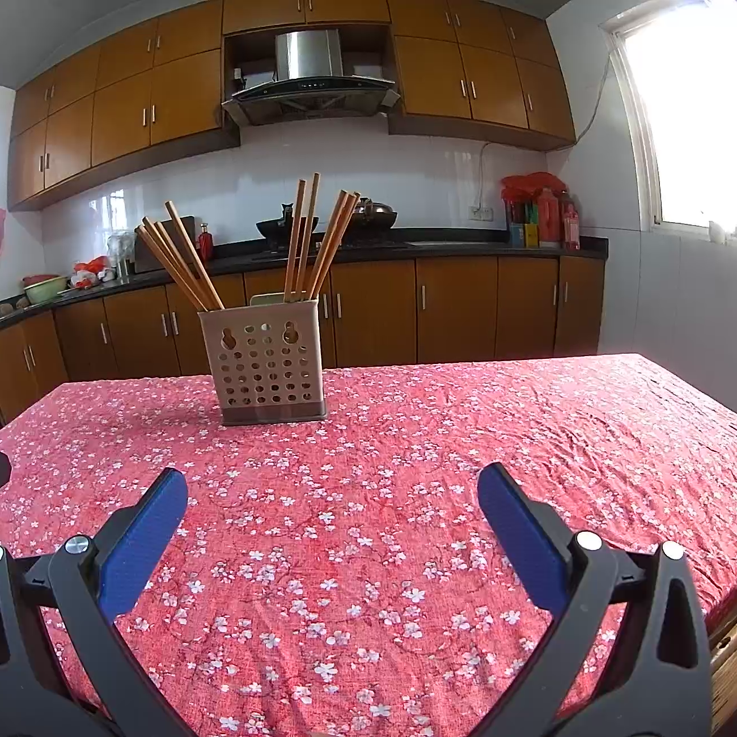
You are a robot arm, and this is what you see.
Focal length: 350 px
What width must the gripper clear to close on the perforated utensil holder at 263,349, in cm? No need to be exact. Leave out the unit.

12

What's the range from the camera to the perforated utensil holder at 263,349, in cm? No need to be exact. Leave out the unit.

37

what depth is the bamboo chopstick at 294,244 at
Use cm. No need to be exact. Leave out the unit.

32

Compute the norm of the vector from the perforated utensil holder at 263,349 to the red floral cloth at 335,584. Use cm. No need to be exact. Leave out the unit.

25

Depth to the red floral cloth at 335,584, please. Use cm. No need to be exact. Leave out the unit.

20

